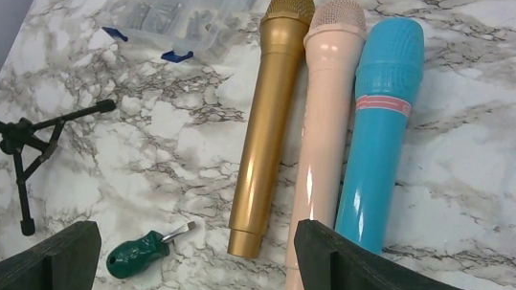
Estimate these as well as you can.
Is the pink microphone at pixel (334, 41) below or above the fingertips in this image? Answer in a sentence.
The pink microphone at pixel (334, 41) appears above the fingertips in the image.
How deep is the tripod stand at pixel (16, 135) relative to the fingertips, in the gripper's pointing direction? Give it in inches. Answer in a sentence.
Looking down the gripper's axis, the fingertips are behind the tripod stand at pixel (16, 135) by 10.0in.
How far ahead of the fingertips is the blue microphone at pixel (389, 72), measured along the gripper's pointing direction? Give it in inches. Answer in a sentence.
The remaining forward travel before the fingers are even with the blue microphone at pixel (389, 72) is 5.5in.
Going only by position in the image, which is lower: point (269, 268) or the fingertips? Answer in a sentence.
Point (269, 268) is lower in the image.
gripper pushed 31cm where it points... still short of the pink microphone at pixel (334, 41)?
No
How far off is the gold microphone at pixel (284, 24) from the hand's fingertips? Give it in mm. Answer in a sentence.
The gold microphone at pixel (284, 24) is located 233mm from the end effector's fingertips.
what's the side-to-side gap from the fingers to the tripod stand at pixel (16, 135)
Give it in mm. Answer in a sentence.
To be in line with the tripod stand at pixel (16, 135), the fingertips should slide 230mm to the left.
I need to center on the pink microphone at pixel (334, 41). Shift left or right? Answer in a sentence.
To line up with the pink microphone at pixel (334, 41), the gripper must shift right.
